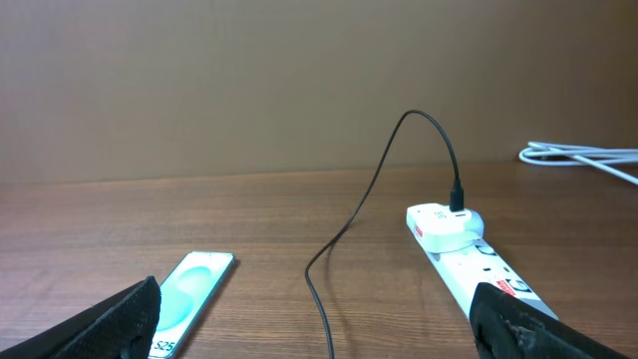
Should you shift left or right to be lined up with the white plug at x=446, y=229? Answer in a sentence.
Relative to the end effector, the white plug at x=446, y=229 falls on the right.
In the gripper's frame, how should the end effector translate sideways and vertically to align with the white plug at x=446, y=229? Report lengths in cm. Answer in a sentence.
To center the white plug at x=446, y=229 on the tool axis, the gripper moves 14 cm right and 12 cm down.
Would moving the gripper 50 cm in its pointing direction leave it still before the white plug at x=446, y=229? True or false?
False.
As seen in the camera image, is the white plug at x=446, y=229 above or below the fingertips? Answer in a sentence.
In the camera image, the white plug at x=446, y=229 is above the fingertips.
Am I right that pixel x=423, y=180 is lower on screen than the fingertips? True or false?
False.
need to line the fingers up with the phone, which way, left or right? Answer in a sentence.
For alignment with the phone, the direction of travel is left.
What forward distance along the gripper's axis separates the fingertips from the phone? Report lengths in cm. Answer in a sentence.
The phone lies ahead of the gripper tips, along the gripper axis, by 22 cm.
